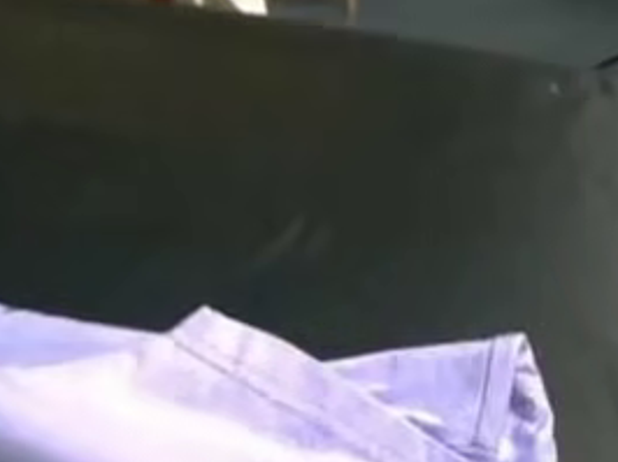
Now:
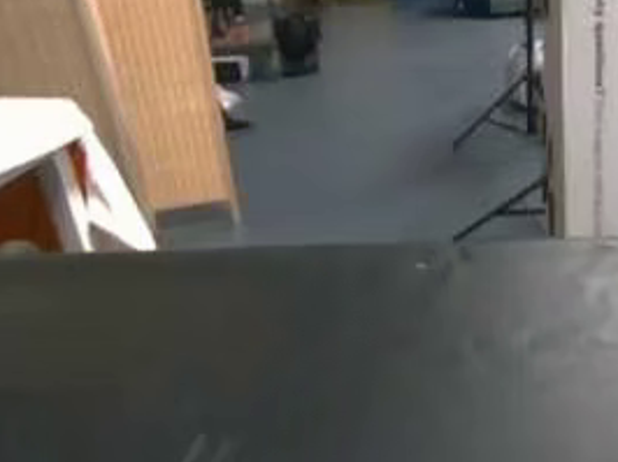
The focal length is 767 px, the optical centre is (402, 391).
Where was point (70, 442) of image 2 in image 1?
[173, 198]
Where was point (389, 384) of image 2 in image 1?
[498, 203]
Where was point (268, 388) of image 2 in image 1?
[375, 184]
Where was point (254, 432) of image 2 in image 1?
[354, 225]
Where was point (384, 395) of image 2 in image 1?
[491, 214]
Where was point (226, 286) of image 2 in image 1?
[346, 70]
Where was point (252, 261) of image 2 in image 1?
[376, 47]
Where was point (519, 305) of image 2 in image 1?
out of view
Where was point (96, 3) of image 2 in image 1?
out of view
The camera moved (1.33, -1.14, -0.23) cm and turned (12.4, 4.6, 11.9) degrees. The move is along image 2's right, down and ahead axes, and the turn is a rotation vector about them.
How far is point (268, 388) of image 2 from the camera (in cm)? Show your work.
In image 1: (375, 184)
Lens distortion: small
With the camera's turn undone = (375, 184) rotated by (-12.4, -4.6, -11.9) degrees = (291, 369)
Disparity in x = 291 - 268 = 23 px
Pixels from centre = 291 - 402 = -111 px
Depth = (focal length × move right - pixels from centre × move ahead) / disparity = (767 × 1.33 - (-111) × (-0.23)) / 23 = (1020.11 - 25.53) / 23 = 994.58 / 23 = 43.2 cm
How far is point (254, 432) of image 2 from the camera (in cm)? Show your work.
In image 1: (354, 225)
Lens distortion: small
With the camera's turn undone = (354, 225) rotated by (-12.4, -4.6, -11.9) degrees = (278, 411)
Disparity in x = 278 - 254 = 24 px
Pixels from centre = 278 - 402 = -124 px
Depth = (focal length × move right - pixels from centre × move ahead) / disparity = (767 × 1.33 - (-124) × (-0.23)) / 24 = (1020.11 - 28.52) / 24 = 991.59 / 24 = 41.3 cm
